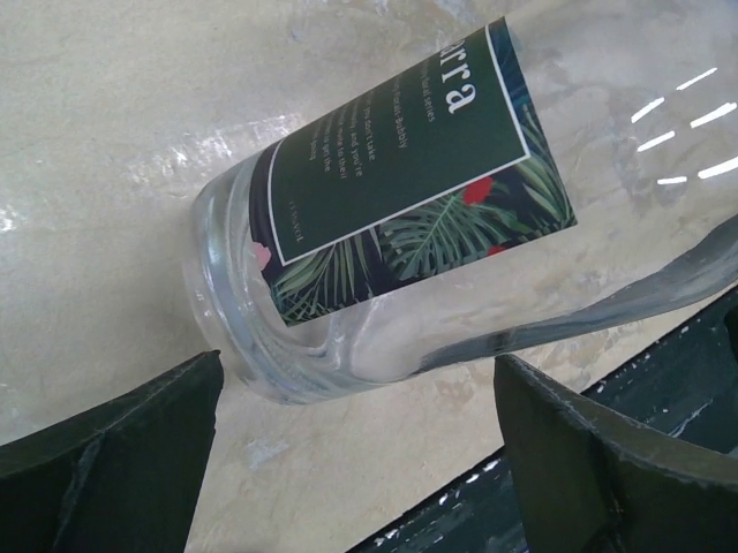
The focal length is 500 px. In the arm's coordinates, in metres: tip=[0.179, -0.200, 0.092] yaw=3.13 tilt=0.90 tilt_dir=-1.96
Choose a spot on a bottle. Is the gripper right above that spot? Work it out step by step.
Bottle: at (543, 190)
Where the gripper would land: (357, 361)
Offset right in the image ≈ 0.019 m
Offset up in the image ≈ 0.045 m
Image right, in the arm's axes = (cos(yaw), sin(yaw)) = (cos(3.13), sin(3.13)) = (-1.000, 0.012)
Image up, in the arm's axes = (-sin(yaw), cos(yaw)) = (-0.012, -1.000)
Move = offset right × image right + offset up × image up = 0.019 × (-1.000, 0.012) + 0.045 × (-0.012, -1.000) = (-0.020, -0.045) m
New position = tip + move = (0.179, -0.200) + (-0.020, -0.045) = (0.159, -0.245) m
Distance to move = √((-0.020)² + (-0.045)²) = 0.049 m
Lined up (within 0.02 m)? 0.049 ≥ 0.02, so no
